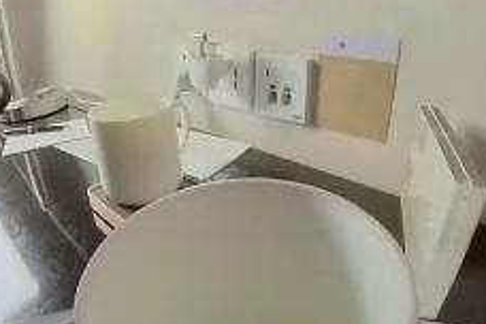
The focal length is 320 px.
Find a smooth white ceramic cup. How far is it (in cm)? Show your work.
Position in the image: (139, 137)
Edges: (96, 152), (180, 152)
Size in pixels = 180 - 96 = 84 px
True size ≈ 7.8 cm
Distance from the camera = focal length * true size / size in pixels = 320 * 7.8 / 84 = 29.7 cm
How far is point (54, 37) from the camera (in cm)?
91.3
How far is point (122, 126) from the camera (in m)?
0.267
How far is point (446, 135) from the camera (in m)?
0.230
